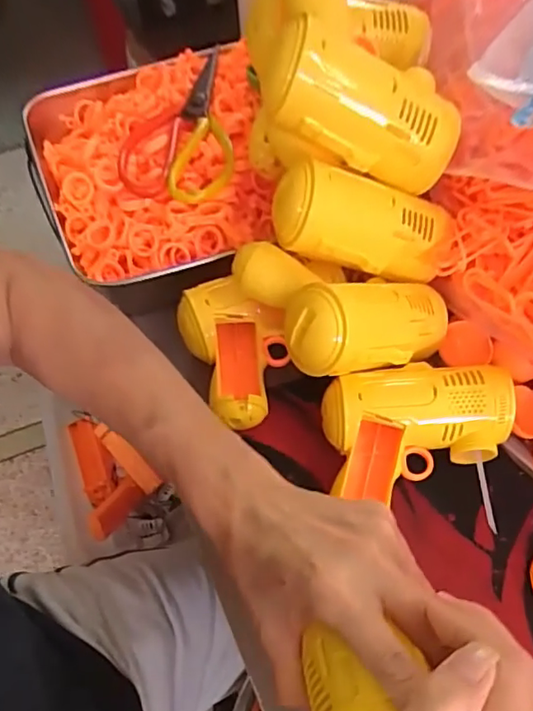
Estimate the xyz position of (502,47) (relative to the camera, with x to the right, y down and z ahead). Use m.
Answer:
(0.147, -0.173, 0.400)

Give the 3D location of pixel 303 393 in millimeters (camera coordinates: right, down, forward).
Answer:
(32, 39, 449)

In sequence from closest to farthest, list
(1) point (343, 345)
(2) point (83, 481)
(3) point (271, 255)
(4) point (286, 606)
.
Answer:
(4) point (286, 606), (1) point (343, 345), (3) point (271, 255), (2) point (83, 481)

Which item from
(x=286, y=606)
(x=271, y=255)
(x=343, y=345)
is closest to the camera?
(x=286, y=606)

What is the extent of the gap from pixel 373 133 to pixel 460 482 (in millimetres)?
243

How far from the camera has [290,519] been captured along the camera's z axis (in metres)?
0.25

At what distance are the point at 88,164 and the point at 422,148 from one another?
27.0 cm

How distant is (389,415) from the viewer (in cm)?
38.0

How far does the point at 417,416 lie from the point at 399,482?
48 millimetres

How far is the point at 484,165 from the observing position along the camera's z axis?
398 mm

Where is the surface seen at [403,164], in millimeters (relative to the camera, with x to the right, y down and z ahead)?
(96, -116, 422)

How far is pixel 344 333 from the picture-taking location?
373 mm

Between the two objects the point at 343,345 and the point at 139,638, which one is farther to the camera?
the point at 139,638

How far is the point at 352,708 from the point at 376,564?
0.198 ft

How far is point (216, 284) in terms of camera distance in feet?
1.48

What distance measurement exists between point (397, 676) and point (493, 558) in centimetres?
21.3

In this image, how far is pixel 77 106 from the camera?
0.60 m

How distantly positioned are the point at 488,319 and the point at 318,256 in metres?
0.13

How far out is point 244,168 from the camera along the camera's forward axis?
50.1cm

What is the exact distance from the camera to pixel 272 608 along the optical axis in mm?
233

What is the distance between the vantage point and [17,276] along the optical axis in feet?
1.12

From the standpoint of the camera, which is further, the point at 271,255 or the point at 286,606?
the point at 271,255

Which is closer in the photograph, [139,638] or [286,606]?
[286,606]
